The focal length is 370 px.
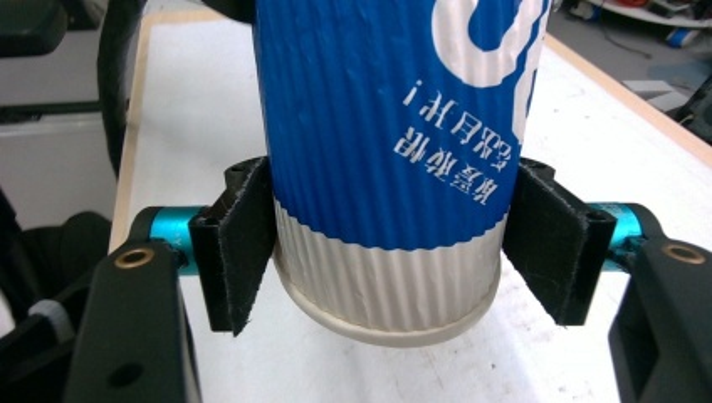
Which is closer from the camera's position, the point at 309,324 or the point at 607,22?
the point at 309,324

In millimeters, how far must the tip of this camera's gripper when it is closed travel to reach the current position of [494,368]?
146

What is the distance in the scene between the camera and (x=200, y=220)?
77 millimetres

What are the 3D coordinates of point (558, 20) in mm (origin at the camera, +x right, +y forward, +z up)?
(1351, 2415, 1200)

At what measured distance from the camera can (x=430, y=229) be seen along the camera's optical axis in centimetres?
7.9

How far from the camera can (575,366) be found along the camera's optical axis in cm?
21.0

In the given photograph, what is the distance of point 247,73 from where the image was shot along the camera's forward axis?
39.7 centimetres

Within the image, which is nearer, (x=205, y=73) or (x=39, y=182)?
(x=205, y=73)

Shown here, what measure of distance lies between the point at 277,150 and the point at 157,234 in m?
0.032

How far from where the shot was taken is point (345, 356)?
20.4cm

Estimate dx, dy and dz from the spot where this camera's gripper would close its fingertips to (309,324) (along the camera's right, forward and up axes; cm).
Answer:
(-3.6, 10.2, -6.6)

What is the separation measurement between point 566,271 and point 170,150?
309 millimetres

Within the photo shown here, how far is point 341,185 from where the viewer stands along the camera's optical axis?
0.077 metres

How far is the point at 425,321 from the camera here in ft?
0.291

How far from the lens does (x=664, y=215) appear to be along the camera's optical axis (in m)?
0.299

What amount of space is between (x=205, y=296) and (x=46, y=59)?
6.449 feet

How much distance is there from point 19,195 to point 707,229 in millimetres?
1416

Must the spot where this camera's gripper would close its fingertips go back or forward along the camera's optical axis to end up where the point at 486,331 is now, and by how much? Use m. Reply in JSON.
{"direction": "forward", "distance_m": 0.108}

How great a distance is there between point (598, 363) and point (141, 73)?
18.28 inches

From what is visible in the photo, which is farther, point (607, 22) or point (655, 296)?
point (607, 22)

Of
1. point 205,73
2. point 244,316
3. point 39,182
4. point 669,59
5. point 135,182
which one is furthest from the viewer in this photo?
point 669,59

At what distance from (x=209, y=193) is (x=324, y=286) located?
0.217 metres

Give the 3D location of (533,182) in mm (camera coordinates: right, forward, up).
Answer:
(45, 92, 5)

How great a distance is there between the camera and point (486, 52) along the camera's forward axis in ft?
0.220

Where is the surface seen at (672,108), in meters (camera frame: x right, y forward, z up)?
(1.237, 1.416, 0.362)

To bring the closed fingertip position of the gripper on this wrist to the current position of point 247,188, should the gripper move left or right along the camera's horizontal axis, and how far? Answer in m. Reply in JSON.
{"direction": "left", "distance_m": 0.035}

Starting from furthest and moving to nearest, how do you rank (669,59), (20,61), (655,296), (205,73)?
(669,59), (20,61), (205,73), (655,296)
